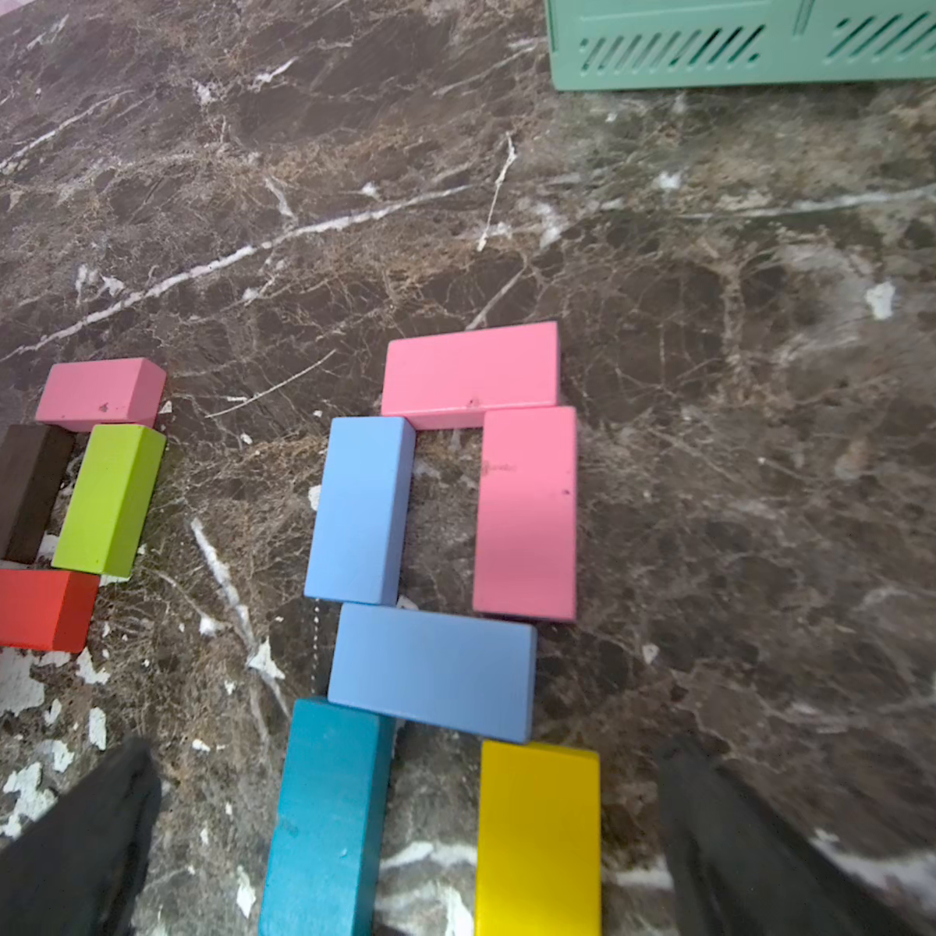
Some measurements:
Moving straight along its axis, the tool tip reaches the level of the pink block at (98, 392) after 16.9 cm.
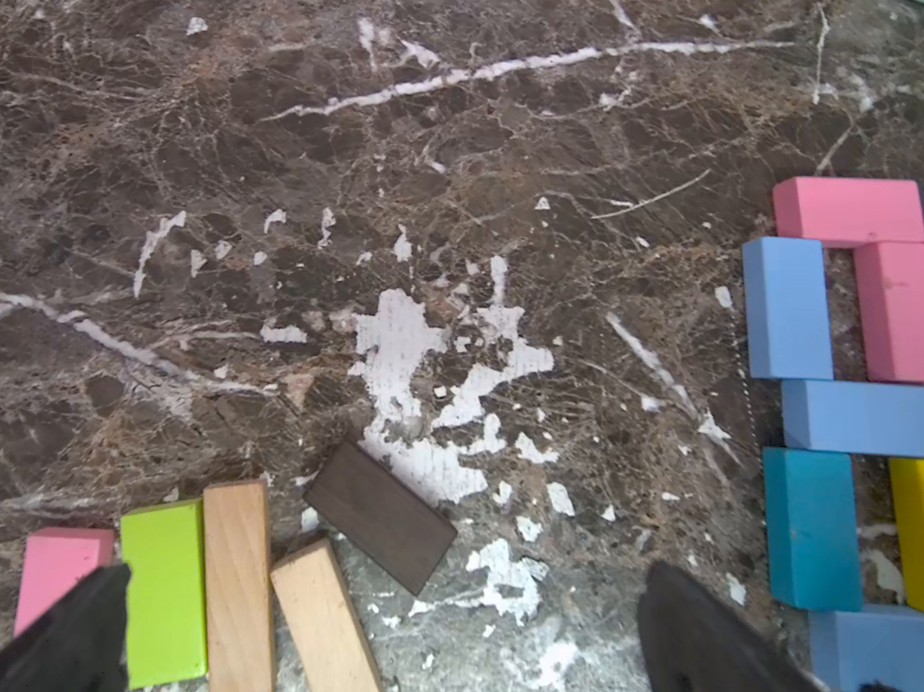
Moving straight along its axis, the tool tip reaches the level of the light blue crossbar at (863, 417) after 12.7 cm.
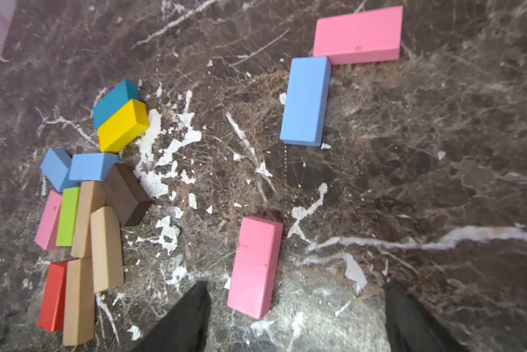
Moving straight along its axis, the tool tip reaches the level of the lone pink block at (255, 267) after 5.6 cm.
